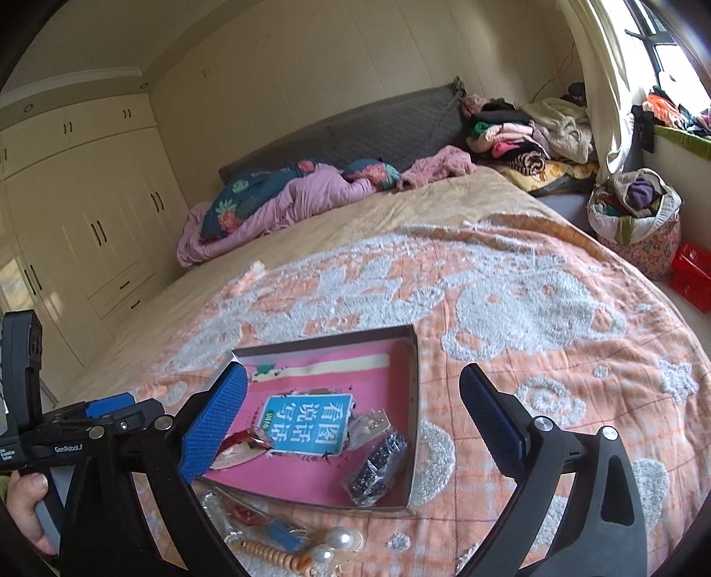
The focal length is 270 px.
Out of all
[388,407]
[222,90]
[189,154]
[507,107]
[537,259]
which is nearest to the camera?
[388,407]

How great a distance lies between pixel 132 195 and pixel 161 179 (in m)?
0.439

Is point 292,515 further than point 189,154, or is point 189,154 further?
point 189,154

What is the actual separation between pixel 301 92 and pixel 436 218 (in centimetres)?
189.7

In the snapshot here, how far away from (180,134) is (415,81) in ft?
7.803

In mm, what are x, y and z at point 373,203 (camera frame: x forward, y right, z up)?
(1262, 96, 424)

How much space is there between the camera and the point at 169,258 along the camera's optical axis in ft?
7.501

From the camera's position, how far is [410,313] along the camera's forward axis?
41.8cm

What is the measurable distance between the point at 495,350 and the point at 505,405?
0.799 feet

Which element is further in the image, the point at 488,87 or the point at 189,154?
the point at 189,154

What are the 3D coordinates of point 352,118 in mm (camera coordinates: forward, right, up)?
(1727, -3, 1279)

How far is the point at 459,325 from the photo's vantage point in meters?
0.352

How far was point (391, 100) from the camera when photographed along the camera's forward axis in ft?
5.427

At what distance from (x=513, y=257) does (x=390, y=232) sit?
1.243ft

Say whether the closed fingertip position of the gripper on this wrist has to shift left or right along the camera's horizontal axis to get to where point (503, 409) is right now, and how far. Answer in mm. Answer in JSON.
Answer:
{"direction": "right", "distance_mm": 49}

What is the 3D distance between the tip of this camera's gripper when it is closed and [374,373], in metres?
0.214

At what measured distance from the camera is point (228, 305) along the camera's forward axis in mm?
697

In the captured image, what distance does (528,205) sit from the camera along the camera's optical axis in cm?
64.0

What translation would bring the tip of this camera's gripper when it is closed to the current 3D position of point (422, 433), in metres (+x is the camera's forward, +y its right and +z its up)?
(0.105, 0.067, -0.102)

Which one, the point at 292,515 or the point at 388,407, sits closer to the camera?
the point at 292,515

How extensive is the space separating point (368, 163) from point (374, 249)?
951mm

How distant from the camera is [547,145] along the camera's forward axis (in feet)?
3.422

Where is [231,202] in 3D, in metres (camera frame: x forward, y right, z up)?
(1.429, -0.713, 0.520)

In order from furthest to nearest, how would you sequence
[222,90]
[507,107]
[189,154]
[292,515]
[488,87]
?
[189,154], [222,90], [488,87], [507,107], [292,515]

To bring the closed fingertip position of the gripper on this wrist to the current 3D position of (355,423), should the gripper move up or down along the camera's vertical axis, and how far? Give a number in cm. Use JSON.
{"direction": "down", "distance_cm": 9.7}

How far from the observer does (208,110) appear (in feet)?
6.464

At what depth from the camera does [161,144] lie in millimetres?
2162
